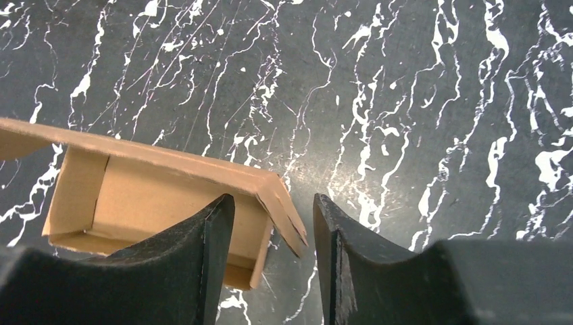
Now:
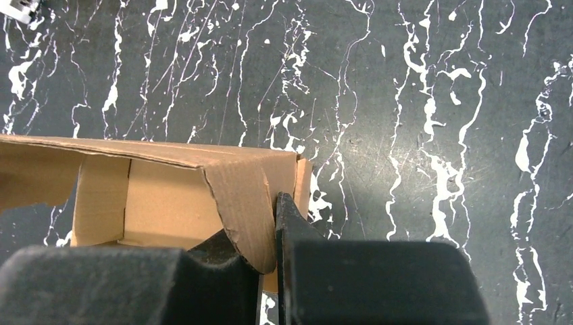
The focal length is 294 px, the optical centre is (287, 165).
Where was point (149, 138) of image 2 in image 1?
[116, 132]
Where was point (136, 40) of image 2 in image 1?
[119, 37]
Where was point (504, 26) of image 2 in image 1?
[427, 103]
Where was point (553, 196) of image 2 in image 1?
[440, 237]
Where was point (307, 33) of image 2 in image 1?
[279, 71]
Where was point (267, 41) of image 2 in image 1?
[243, 69]
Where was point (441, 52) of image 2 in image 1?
[380, 112]
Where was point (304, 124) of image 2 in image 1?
[263, 148]
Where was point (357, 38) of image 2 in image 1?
[318, 85]
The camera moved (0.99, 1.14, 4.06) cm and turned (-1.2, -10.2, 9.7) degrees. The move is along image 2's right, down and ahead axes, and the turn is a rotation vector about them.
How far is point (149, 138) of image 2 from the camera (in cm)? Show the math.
In image 1: (116, 132)
Lens distortion: small
Corrected for the turn = (116, 132) rotated by (1.2, 10.2, -9.7) degrees = (176, 151)
Shift in x = 176 − 149 = 27 px
Pixels from centre = 176 − 287 = -111 px
Depth = (focal length × move right − pixels from centre × move ahead) ÷ shift = (294 × 0.99 − (-111) × 4.06) ÷ 27 = (291.06 − (-450.66)) ÷ 27 = 741.72 ÷ 27 = 27.5 cm
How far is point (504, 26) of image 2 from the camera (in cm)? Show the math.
In image 1: (427, 103)
Lens distortion: small
Corrected for the turn = (427, 103) rotated by (1.2, 10.2, -9.7) degrees = (484, 59)
Shift in y = 59 − 26 = 33 px
Pixels from centre = 59 − 165 = -106 px
Depth = (focal length × move down − pixels from centre × move ahead) ÷ shift = (294 × 1.14 − (-106) × 4.06) ÷ 33 = (335.16 − (-430.36)) ÷ 33 = 765.52 ÷ 33 = 23.2 cm
